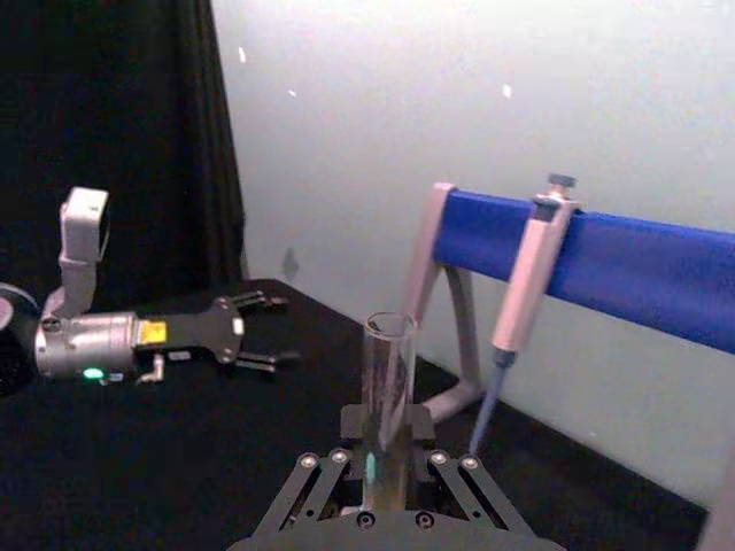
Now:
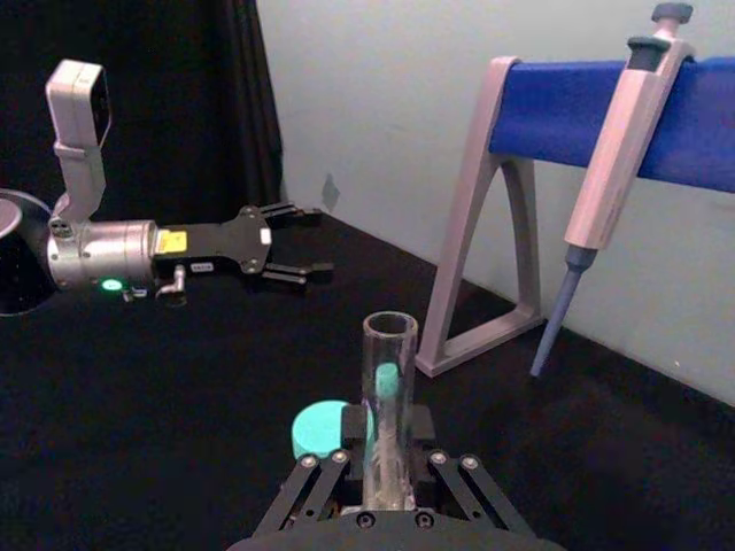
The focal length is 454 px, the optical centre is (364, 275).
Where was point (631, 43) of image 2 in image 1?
[535, 201]
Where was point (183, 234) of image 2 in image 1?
[162, 325]
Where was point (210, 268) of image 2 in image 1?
[187, 356]
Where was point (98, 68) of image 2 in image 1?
[104, 194]
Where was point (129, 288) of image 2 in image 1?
[107, 375]
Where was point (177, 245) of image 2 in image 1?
[157, 335]
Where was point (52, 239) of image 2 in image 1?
[41, 333]
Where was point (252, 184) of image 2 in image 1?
[214, 254]
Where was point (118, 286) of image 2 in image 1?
[100, 374]
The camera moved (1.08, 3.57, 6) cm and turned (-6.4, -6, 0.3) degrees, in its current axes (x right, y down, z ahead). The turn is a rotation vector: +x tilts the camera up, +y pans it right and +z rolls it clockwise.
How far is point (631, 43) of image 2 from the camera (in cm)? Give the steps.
Match in image 1: (535, 201)
Lens distortion: small
Corrected for the turn = (535, 201) rotated by (6.4, 6, -0.3) degrees = (597, 142)
Shift in y = 142 - 43 = 99 px
Pixels from centre = 142 - 275 = -133 px
Depth = (focal length * move down - pixels from centre * move ahead) / shift = (454 * 3.57 - (-133) * 6) / 99 = (1620.78 - (-798)) / 99 = 2418.78 / 99 = 24.4 cm
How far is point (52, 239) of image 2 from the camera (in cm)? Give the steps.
Match in image 1: (41, 333)
Lens distortion: small
Corrected for the turn = (41, 333) rotated by (6.4, 6, -0.3) degrees = (110, 281)
Shift in x = 110 - 52 = 58 px
Pixels from centre = 110 - 364 = -254 px
Depth = (focal length * move right - pixels from centre * move ahead) / shift = (454 * 1.08 - (-254) * 6) / 58 = (490.32 - (-1524)) / 58 = 2014.32 / 58 = 34.7 cm
